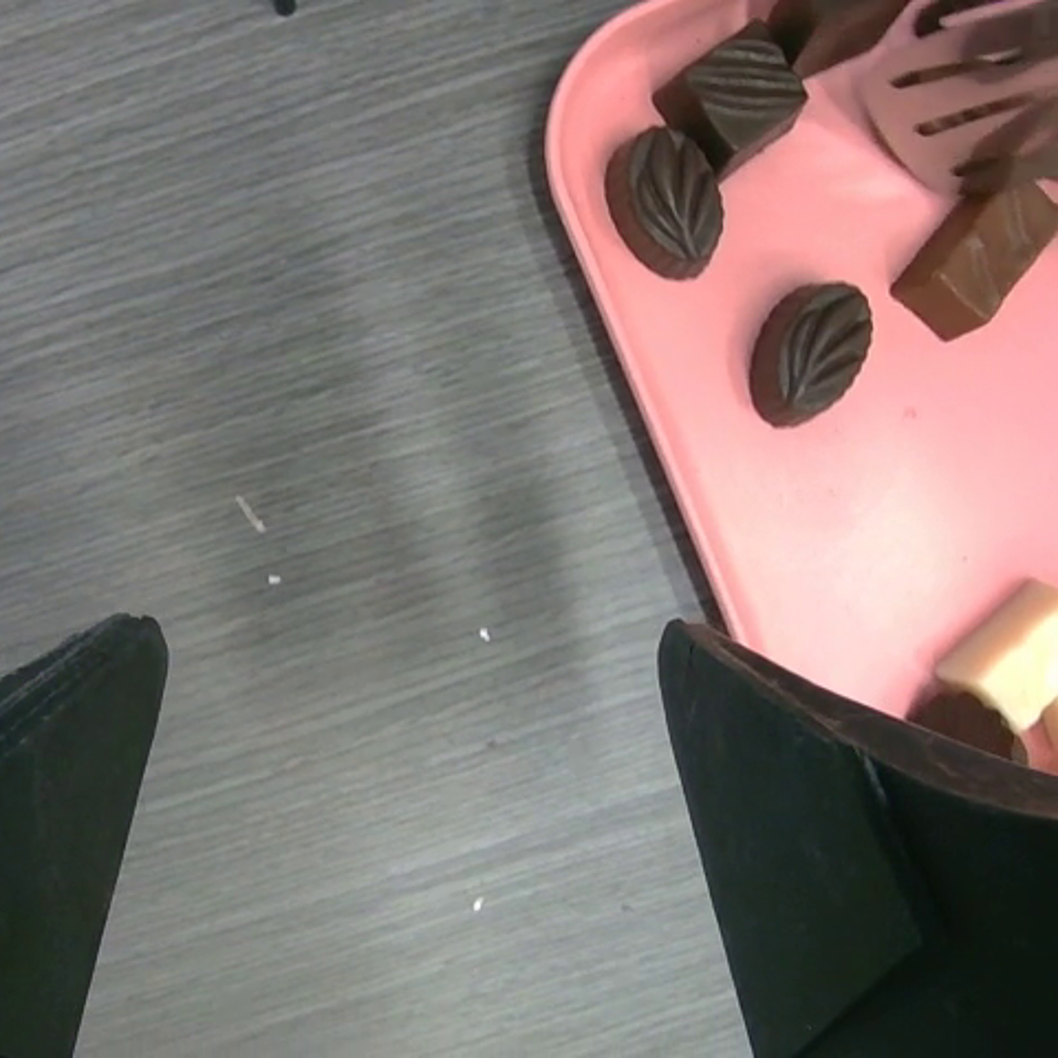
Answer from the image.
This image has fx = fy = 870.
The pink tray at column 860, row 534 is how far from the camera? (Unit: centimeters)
22.1 cm.
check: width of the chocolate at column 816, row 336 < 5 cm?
Yes.
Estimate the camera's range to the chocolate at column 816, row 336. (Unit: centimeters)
20.2 cm.
